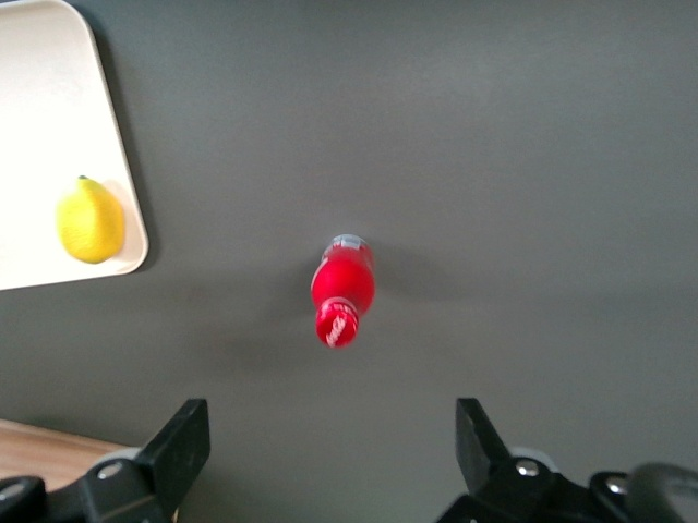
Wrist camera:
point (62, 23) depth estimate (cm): 38.0
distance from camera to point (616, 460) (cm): 48.1
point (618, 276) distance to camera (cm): 42.6
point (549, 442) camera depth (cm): 47.7
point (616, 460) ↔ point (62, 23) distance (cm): 73.1
